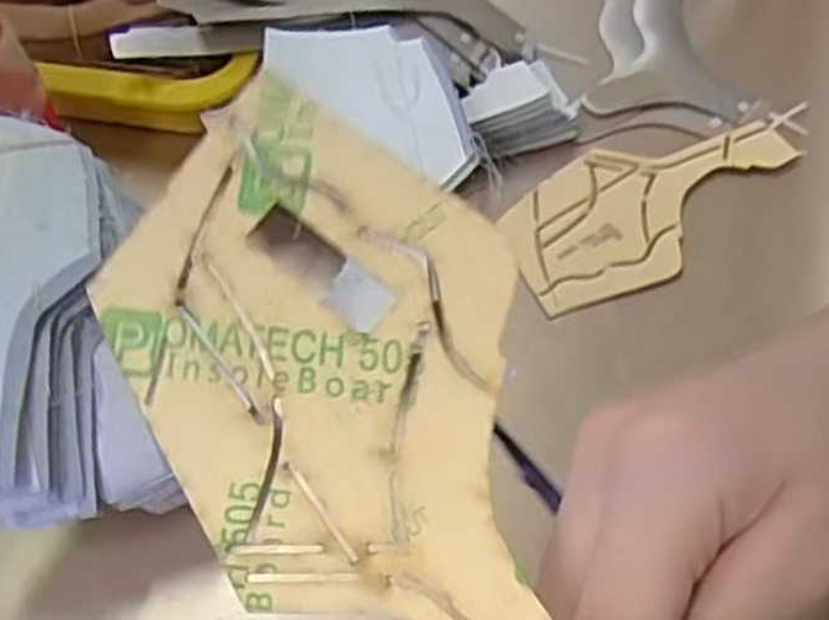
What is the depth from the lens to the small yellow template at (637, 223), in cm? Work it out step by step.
Opposite edges: (499, 225), (803, 129)
Physical size parallel to the image plane ≈ 16.2 cm
Apparent size = √((803 − 499)² + (225 − 129)²) = 319 px
Focal length ≈ 930 px
Distance from the camera = focal length × physical size / apparent size = 930 × 16.2 / 319 = 47.2 cm
